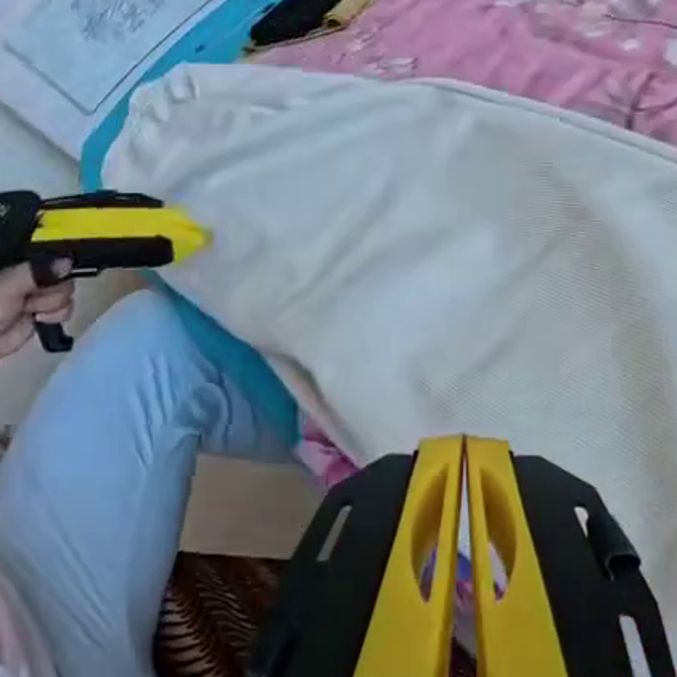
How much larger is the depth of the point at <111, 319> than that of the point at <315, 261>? It's 149 mm farther away.
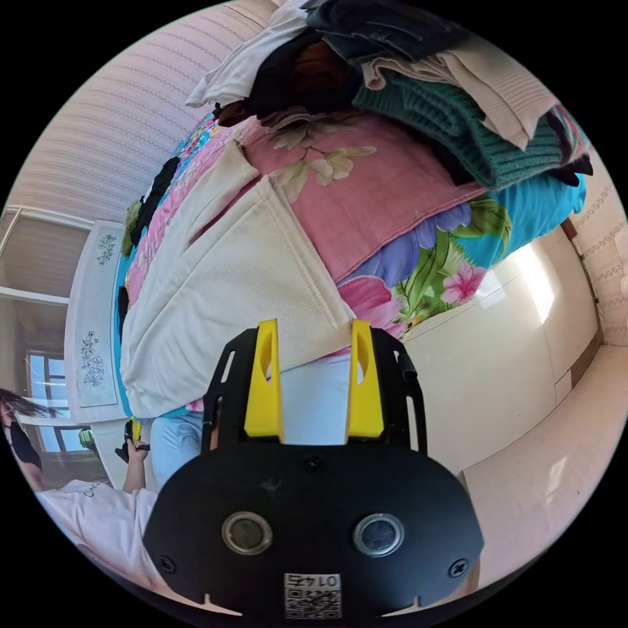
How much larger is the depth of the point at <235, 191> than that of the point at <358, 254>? It's 64 mm farther away.
